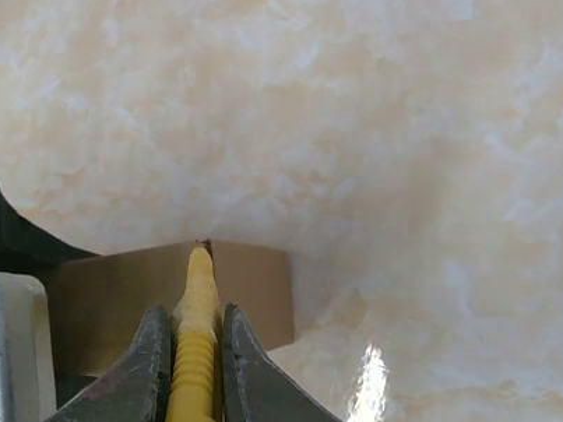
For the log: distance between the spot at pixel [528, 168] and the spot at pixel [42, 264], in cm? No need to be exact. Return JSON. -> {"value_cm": 23}
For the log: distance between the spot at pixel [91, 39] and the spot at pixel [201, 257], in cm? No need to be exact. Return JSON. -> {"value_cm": 28}
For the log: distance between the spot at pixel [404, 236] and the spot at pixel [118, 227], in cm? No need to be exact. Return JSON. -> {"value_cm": 18}
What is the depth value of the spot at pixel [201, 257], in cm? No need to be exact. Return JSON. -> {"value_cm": 17}
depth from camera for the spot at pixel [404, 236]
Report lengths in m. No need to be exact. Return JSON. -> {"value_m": 0.29}
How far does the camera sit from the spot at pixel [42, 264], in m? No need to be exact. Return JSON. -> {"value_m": 0.23}
